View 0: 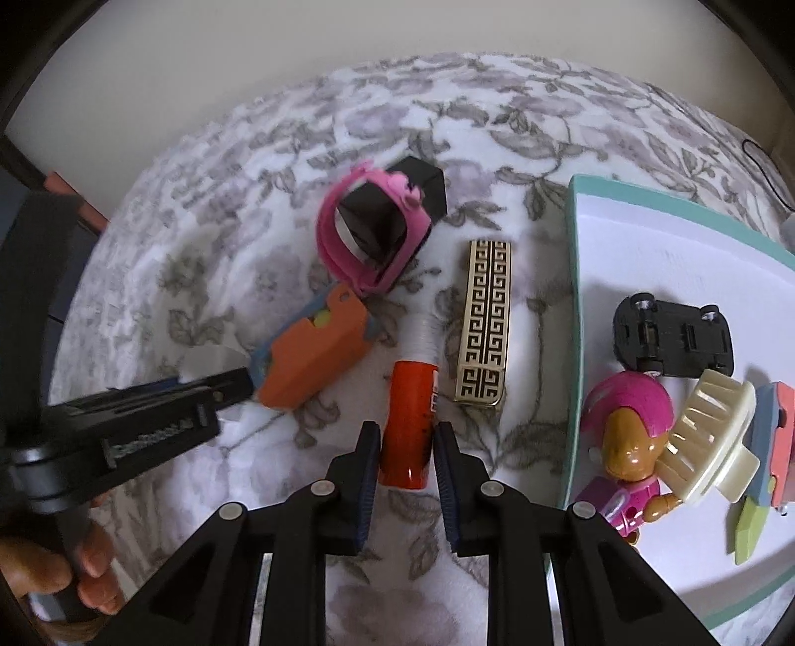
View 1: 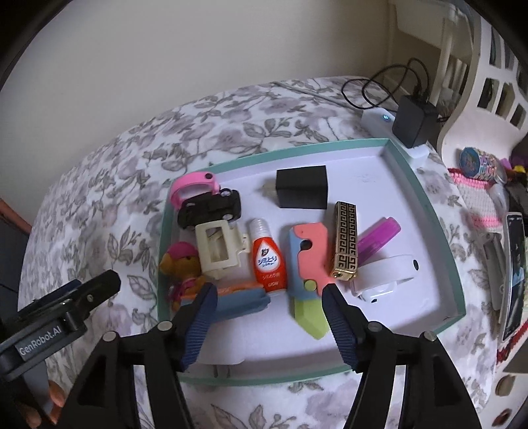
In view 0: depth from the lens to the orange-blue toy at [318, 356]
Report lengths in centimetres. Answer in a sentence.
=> The distance from the camera to the orange-blue toy at [318, 356] comes out to 13.7 centimeters.
